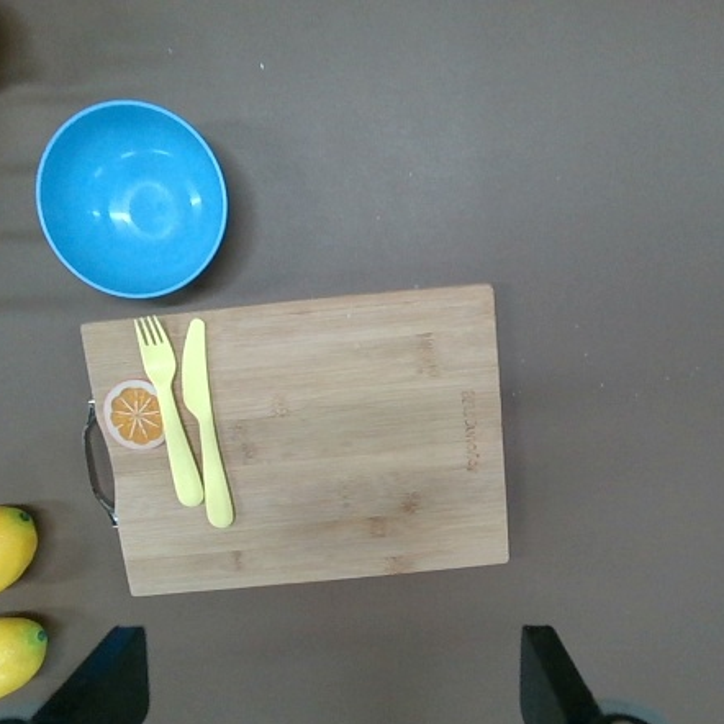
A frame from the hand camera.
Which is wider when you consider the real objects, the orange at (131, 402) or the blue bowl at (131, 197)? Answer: blue bowl
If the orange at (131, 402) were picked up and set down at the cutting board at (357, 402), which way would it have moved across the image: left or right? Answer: right
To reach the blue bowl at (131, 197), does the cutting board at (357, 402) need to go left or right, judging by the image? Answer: left
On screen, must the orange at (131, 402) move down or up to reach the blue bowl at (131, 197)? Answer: up
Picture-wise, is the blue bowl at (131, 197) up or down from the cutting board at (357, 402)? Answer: up
